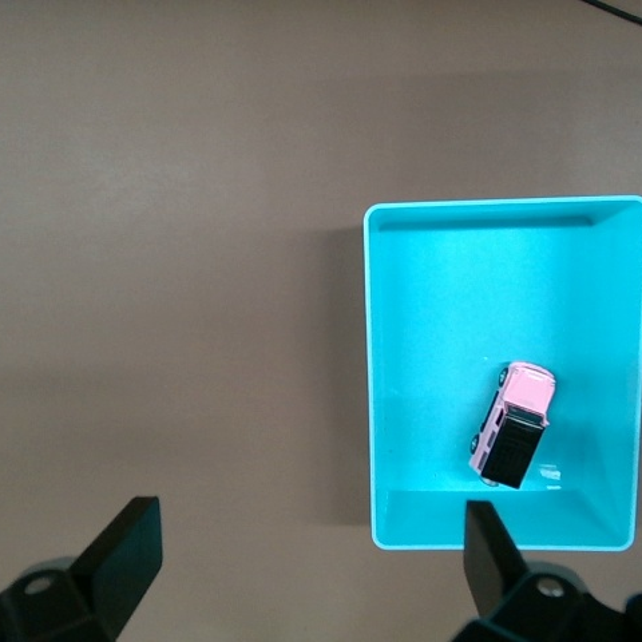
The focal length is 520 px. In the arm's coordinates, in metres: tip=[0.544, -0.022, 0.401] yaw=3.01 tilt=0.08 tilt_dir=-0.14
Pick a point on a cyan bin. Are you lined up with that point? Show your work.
Cyan bin: at (375, 375)
Spot straight below the gripper: (368, 340)
Offset right in the picture ≈ 0.009 m
Offset up in the picture ≈ -0.019 m
Picture right, in the arm's axes = (cos(yaw), sin(yaw)) = (cos(3.01), sin(3.01)) = (-0.991, 0.131)
Picture up, in the arm's axes = (-sin(yaw), cos(yaw)) = (-0.131, -0.991)
Move = offset right * picture right + offset up * picture up = 0.009 * (-0.991, 0.131) + (-0.019) * (-0.131, -0.991) = (-0.006, 0.020) m
Goal = tip + move = (0.544, -0.022) + (-0.006, 0.020) = (0.538, -0.002) m
Distance to move = sqrt((-0.006)^2 + 0.020^2) = 0.021 m
Lined up (within 0.02 m)? 0.021 >= 0.02, so no
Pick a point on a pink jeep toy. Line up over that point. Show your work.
Pink jeep toy: at (515, 420)
Spot straight below the gripper: (368, 340)
Offset right in the picture ≈ 0.139 m
Offset up in the picture ≈ -0.069 m
Picture right, in the arm's axes = (cos(yaw), sin(yaw)) = (cos(3.01), sin(3.01)) = (-0.991, 0.131)
Picture up, in the arm's axes = (-sin(yaw), cos(yaw)) = (-0.131, -0.991)
Move = offset right * picture right + offset up * picture up = 0.139 * (-0.991, 0.131) + (-0.069) * (-0.131, -0.991) = (-0.129, 0.087) m
Goal = tip + move = (0.544, -0.022) + (-0.129, 0.087) = (0.415, 0.065) m
Distance to move = sqrt((-0.129)^2 + 0.087^2) = 0.156 m
Lined up before moving (within 0.02 m)? 0.156 >= 0.02, so no
